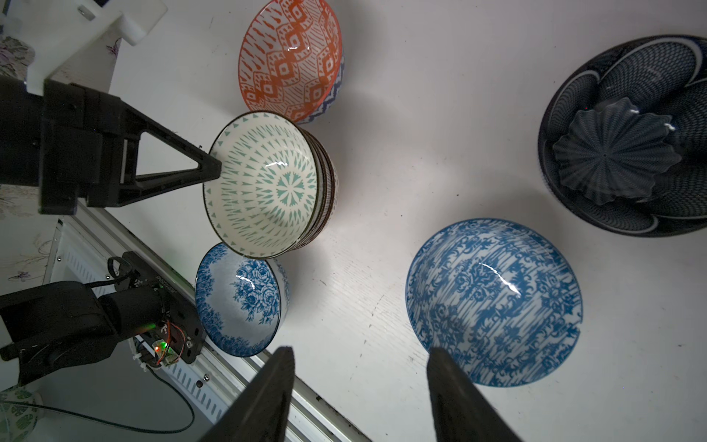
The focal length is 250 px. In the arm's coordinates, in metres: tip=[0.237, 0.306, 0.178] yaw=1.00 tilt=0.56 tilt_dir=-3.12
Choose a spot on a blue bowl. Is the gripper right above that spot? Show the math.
Blue bowl: pixel (493, 302)
Spot straight below the gripper: (402, 285)
Gap right in the image: about 0.075 m
Gap up in the image: about -0.020 m
Image right, in the arm's axes = (cos(yaw), sin(yaw)) = (cos(1.00), sin(1.00)) = (0.540, 0.841)
Image up, in the arm's axes = (-sin(yaw), cos(yaw)) = (-0.841, 0.540)
Move = gap right * image right + gap up * image up = 0.075 * (0.540, 0.841) + (-0.020) * (-0.841, 0.540) = (0.057, 0.052) m
Target = tip + move = (0.237, 0.306) + (0.057, 0.052) = (0.294, 0.358) m
Distance to move = sqrt(0.057^2 + 0.052^2) = 0.077 m
Lined up (within 0.02 m)? 0.077 >= 0.02, so no
